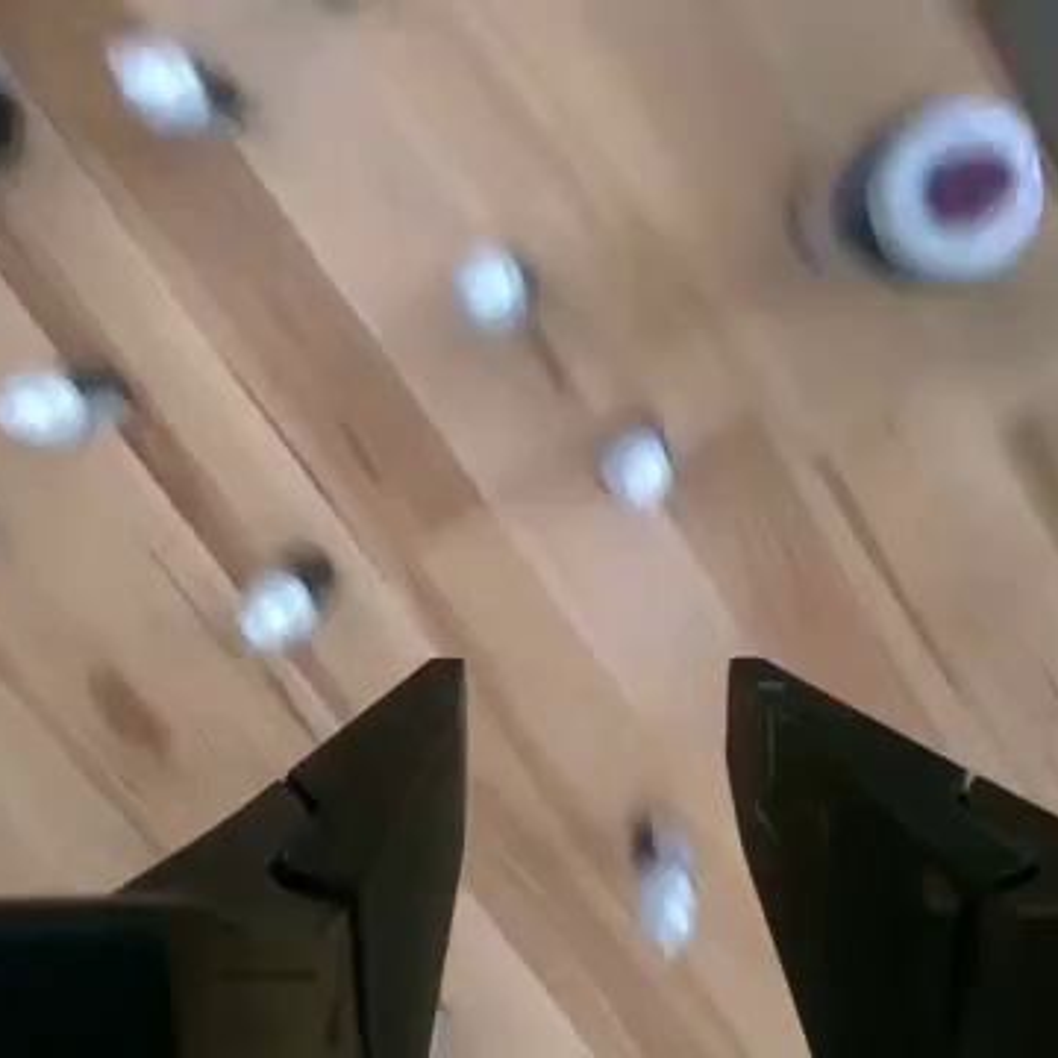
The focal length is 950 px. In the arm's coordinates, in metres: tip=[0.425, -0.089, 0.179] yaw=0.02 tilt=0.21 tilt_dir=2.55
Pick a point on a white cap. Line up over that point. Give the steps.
White cap: pixel (633, 465)
Going straight down, the gripper lands at: (653, 479)
Gap right in the image ≈ -0.005 m
Gap up in the image ≈ 0.004 m
Image right, in the arm's axes = (cos(yaw), sin(yaw)) = (cos(0.02), sin(0.02)) = (1.000, 0.020)
Image up, in the arm's axes = (-sin(yaw), cos(yaw)) = (-0.020, 1.000)
Move = gap right × image right + gap up × image up = -0.005 × (1.000, 0.020) + 0.004 × (-0.020, 1.000) = (-0.005, 0.004) m
Goal = tip + move = (0.425, -0.089) + (-0.005, 0.004) = (0.420, -0.085) m
Length of the move = √((-0.005)² + 0.004²) = 0.006 m
Already lined up (within 0.02 m)? 0.006 < 0.02, so yes
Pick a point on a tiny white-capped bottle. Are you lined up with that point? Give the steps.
Tiny white-capped bottle: pixel (51, 407)
Going straight down, the gripper lands at: (653, 479)
Gap right in the image ≈ -0.169 m
Gap up in the image ≈ 0.016 m
Image right, in the arm's axes = (cos(yaw), sin(yaw)) = (cos(0.02), sin(0.02)) = (1.000, 0.020)
Image up, in the arm's axes = (-sin(yaw), cos(yaw)) = (-0.020, 1.000)
Move = gap right × image right + gap up × image up = -0.169 × (1.000, 0.020) + 0.016 × (-0.020, 1.000) = (-0.169, 0.013) m
Goal = tip + move = (0.425, -0.089) + (-0.169, 0.013) = (0.256, -0.076) m
Length of the move = √((-0.169)² + 0.013²) = 0.169 m
Lined up (within 0.02 m)? 0.169 ≥ 0.02, so no
